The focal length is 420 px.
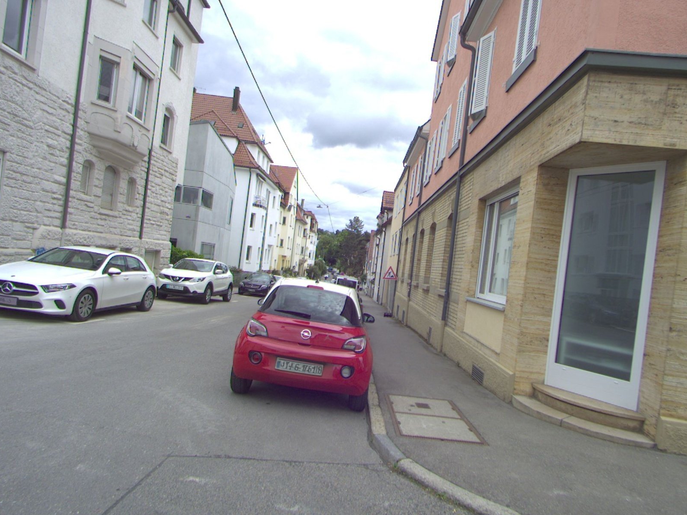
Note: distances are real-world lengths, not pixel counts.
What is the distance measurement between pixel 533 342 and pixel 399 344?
5.99 metres

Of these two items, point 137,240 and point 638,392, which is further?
point 137,240

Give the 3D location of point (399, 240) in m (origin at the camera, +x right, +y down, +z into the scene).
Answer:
(3.47, -1.02, 26.19)

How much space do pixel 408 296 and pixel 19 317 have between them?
12777 millimetres

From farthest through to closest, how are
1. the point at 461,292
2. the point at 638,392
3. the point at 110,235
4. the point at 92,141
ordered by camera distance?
the point at 110,235 → the point at 92,141 → the point at 461,292 → the point at 638,392

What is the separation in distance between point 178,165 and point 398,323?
13025 millimetres

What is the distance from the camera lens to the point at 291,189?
62.8 meters

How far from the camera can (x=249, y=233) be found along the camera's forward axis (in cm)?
4159

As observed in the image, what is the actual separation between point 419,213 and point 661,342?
1303 centimetres

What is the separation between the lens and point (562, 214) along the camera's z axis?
19.0ft

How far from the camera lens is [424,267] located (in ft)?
48.7

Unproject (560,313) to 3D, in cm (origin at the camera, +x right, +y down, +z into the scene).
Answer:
(296, 73, 573)

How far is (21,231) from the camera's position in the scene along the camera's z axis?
37.9 feet

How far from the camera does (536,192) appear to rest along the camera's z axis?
5.83 metres

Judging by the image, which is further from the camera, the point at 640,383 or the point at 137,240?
the point at 137,240

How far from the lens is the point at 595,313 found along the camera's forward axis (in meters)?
5.39

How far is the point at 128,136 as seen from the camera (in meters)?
14.9

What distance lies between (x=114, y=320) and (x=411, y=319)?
10.5 m

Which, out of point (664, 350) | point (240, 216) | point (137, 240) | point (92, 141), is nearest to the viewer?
point (664, 350)

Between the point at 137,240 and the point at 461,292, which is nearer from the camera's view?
the point at 461,292

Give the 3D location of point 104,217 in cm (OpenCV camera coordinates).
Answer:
(-844, -135, 1512)

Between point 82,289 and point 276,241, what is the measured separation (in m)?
50.9

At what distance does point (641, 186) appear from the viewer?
5.15 meters
